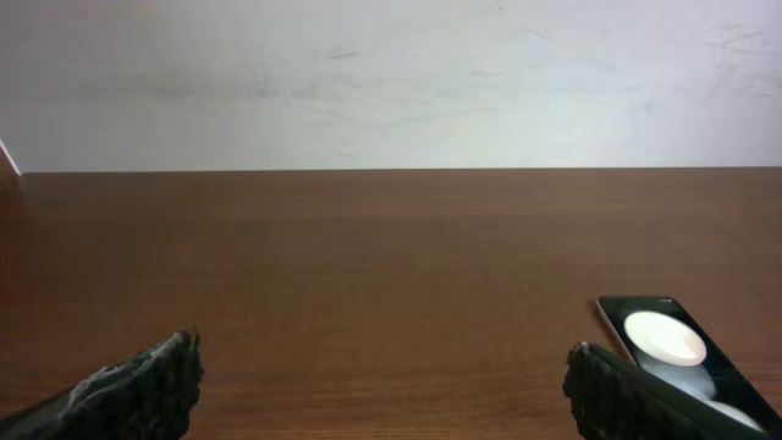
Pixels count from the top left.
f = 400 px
Input: Tell me the along-axis distance from the gripper's tips to the phone @ 693,366. I need it in millimetres.
Output: Approx. 146 mm.
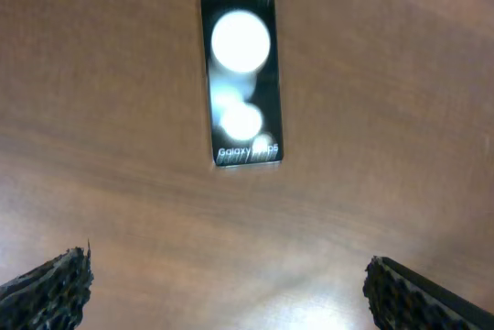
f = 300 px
Input: Tell me the along-axis distance from the gripper's tips to the round white light @ 241,39. I need it in millimetres.
Output: Approx. 245 mm.
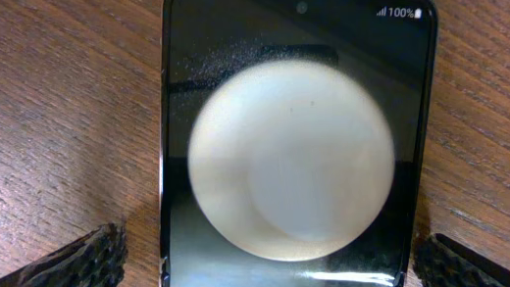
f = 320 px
Input: Tell me the along-axis distance from the gripper's tips to the phone @ 298,57. I need it in millimetres.
Output: Approx. 15 mm.
